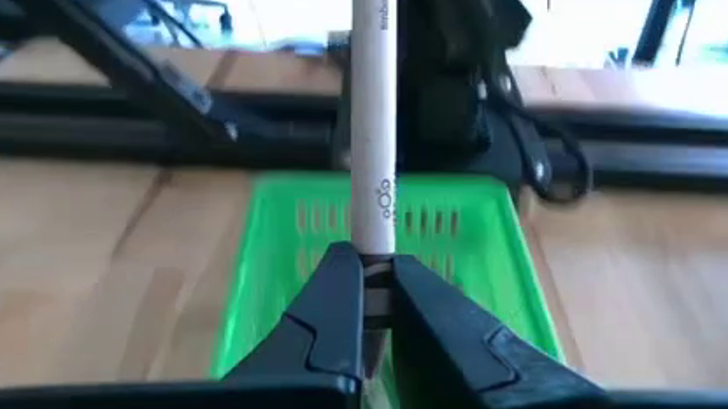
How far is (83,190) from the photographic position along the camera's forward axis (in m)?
0.34

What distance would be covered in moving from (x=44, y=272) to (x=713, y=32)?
322.5cm

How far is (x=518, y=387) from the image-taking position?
0.202 feet

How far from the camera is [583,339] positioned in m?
0.27

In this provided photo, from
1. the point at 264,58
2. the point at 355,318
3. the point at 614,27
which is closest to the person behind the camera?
the point at 355,318

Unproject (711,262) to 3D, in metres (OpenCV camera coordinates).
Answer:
(0.186, 0.031, 0.316)

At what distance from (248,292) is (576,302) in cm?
16.5

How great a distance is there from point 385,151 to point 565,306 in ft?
0.71

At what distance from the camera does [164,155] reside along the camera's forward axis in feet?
1.18

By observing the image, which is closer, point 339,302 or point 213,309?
point 339,302

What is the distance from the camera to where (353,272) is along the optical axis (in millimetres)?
92

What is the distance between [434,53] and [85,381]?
9.09 inches

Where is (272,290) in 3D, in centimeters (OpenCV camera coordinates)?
(-4.2, 3.9, 26.0)

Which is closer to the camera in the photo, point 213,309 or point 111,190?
point 213,309

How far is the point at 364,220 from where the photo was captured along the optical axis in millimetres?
100

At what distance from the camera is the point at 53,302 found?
27.0 cm

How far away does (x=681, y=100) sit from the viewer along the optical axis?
17.32 inches
